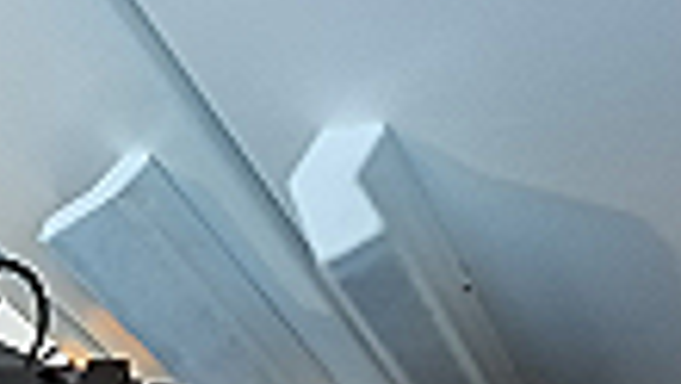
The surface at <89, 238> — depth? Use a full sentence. The surface at <89, 238> appears at a camera distance of 123 mm.
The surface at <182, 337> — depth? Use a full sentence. The surface at <182, 337> appears at a camera distance of 141 mm.
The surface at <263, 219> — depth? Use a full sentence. The surface at <263, 219> appears at a camera distance of 123 mm.
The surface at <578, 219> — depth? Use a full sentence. The surface at <578, 219> appears at a camera distance of 86 mm.
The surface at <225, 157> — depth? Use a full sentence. The surface at <225, 157> appears at a camera distance of 114 mm.
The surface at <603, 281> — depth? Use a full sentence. The surface at <603, 281> appears at a camera distance of 92 mm.
